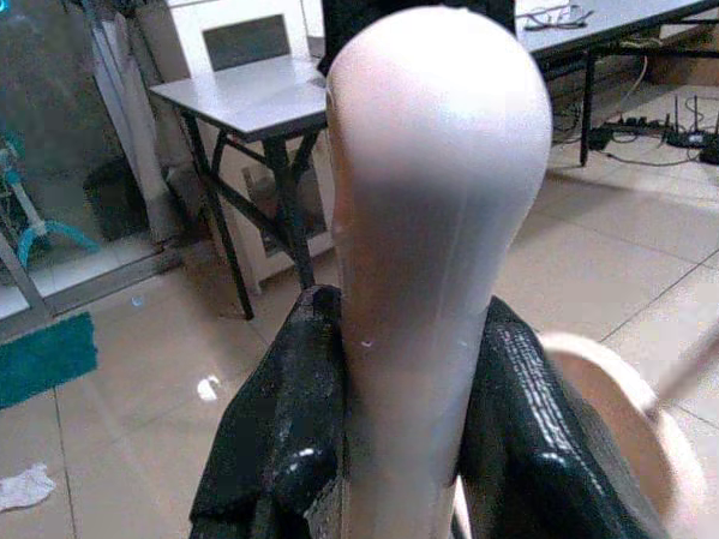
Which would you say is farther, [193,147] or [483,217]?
[193,147]

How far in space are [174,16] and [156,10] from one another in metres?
0.121

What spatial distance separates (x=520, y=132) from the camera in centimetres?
5.8

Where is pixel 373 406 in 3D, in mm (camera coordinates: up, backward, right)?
(-20, -70, 2)

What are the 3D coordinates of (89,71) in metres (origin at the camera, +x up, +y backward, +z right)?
(0.543, -1.325, -0.740)

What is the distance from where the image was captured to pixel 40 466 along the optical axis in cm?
102.5

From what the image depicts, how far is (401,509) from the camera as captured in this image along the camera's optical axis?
0.082 meters

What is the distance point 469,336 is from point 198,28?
120.7 centimetres

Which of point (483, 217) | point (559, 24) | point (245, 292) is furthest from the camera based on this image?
point (245, 292)

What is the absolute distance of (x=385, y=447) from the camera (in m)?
0.073

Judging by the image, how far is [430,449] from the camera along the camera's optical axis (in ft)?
0.240

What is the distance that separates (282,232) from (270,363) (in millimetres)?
749

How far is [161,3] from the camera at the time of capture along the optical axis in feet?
3.526

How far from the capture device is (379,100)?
5.7cm

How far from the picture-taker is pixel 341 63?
0.065 m

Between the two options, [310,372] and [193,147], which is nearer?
[310,372]

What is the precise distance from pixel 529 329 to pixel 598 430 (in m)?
0.016

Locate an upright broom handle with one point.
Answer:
[430,192]
